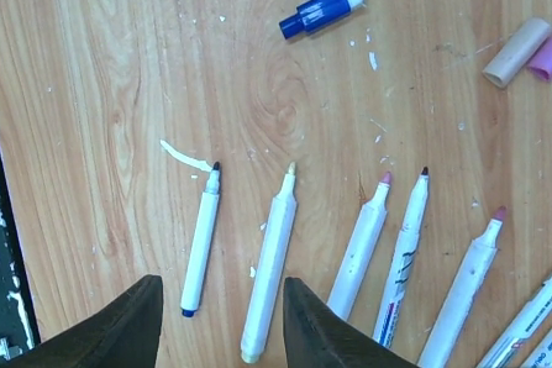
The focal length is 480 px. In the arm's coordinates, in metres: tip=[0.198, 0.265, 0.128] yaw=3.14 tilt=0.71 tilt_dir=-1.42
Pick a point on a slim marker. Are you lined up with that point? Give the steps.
Slim marker: pixel (209, 208)
Where the gripper would land if lowered straight down: (258, 226)
Error right in the picture ≈ -0.026 m
Error up in the picture ≈ 0.011 m
Picture right, in the arm's axes = (cos(yaw), sin(yaw)) = (cos(3.14), sin(3.14)) = (-1.000, 0.002)
Picture up, in the arm's axes = (-sin(yaw), cos(yaw)) = (-0.002, -1.000)
Move = error right × picture right + error up × picture up = -0.026 × (-1.000, 0.002) + 0.011 × (-0.002, -1.000) = (0.026, -0.011) m
Target = tip + move = (0.198, 0.265) + (0.026, -0.011) = (0.224, 0.254) m
Distance to move = √(0.026² + (-0.011)²) = 0.028 m
Lined up (within 0.02 m)? 0.028 ≥ 0.02, so no
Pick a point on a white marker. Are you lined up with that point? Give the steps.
White marker: pixel (283, 208)
Where the gripper would land if lowered straight down: (258, 226)
Error right in the picture ≈ 0.013 m
Error up in the picture ≈ 0.012 m
Picture right, in the arm's axes = (cos(yaw), sin(yaw)) = (cos(3.14), sin(3.14)) = (-1.000, 0.002)
Picture up, in the arm's axes = (-sin(yaw), cos(yaw)) = (-0.002, -1.000)
Move = error right × picture right + error up × picture up = 0.013 × (-1.000, 0.002) + 0.012 × (-0.002, -1.000) = (-0.013, -0.012) m
Target = tip + move = (0.198, 0.265) + (-0.013, -0.012) = (0.185, 0.253) m
Distance to move = √((-0.013)² + (-0.012)²) = 0.018 m
Lined up (within 0.02 m)? 0.018 < 0.02, so yes
